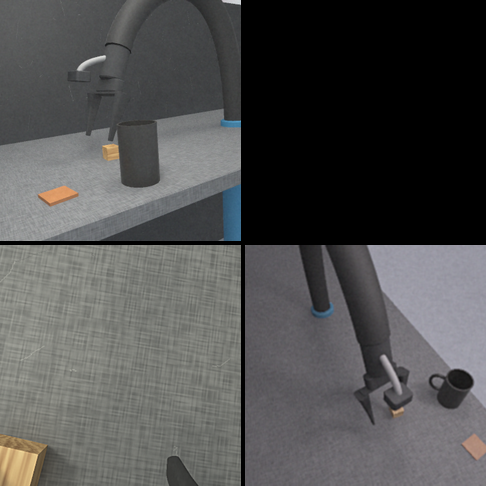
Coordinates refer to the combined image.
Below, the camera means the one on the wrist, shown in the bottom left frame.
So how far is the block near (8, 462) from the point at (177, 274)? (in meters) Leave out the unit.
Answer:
0.151
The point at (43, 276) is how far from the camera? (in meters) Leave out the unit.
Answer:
0.180
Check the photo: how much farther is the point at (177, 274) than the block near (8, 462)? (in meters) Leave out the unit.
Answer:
0.050
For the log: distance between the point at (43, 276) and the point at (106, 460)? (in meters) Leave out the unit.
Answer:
0.122
